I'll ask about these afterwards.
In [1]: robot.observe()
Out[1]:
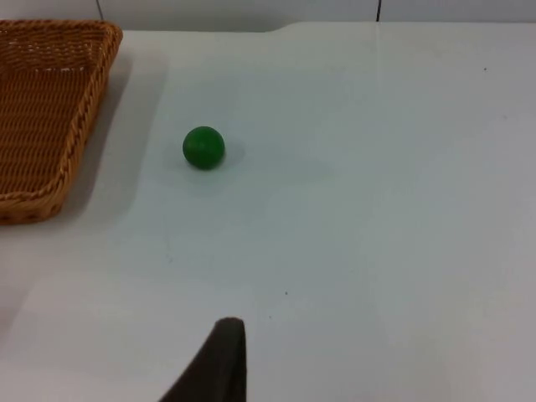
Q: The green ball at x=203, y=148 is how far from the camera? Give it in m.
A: 0.526 m
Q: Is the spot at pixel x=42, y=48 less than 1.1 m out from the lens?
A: yep
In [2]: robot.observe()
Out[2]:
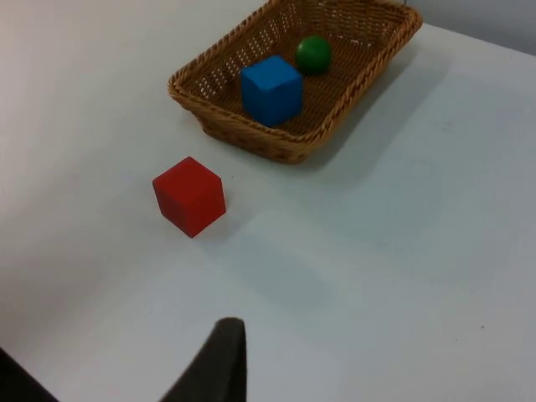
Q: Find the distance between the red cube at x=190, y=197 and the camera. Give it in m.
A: 0.471 m
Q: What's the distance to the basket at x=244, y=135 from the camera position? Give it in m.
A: 0.532 m
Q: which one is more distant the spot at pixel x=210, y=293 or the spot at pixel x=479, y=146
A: the spot at pixel x=479, y=146
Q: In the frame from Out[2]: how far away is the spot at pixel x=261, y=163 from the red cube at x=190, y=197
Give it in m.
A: 0.121 m
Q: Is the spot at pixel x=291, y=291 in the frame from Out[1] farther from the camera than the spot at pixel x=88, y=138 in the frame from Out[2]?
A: nope
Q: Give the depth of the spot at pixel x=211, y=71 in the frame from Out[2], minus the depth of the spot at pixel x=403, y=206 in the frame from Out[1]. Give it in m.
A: 0.094 m
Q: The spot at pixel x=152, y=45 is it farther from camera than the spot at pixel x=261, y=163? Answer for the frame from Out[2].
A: yep
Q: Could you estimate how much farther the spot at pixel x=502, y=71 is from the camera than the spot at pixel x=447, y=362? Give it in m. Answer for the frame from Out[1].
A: 0.239 m
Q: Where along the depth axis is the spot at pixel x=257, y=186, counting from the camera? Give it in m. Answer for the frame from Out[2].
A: 0.542 m
